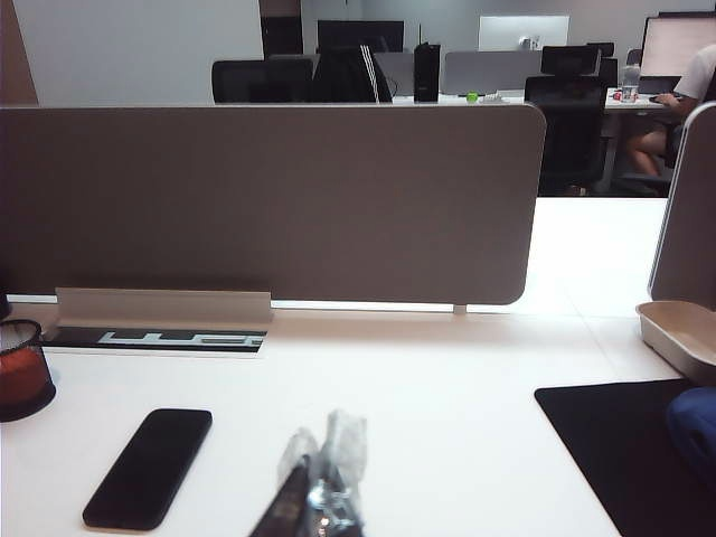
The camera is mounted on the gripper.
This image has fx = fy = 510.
Between the spot at [558, 429] and the spot at [342, 22], the object deeper in the scene is the spot at [342, 22].
Of the spot at [319, 406] and the spot at [398, 303], the one in front from the camera's view is the spot at [319, 406].
From where the picture was taken, the spot at [440, 416] is about 64 centimetres away.
Looking through the camera, the spot at [554, 258] is about 109 centimetres away.
The z-distance from the camera to the spot at [559, 135] is 286 centimetres.
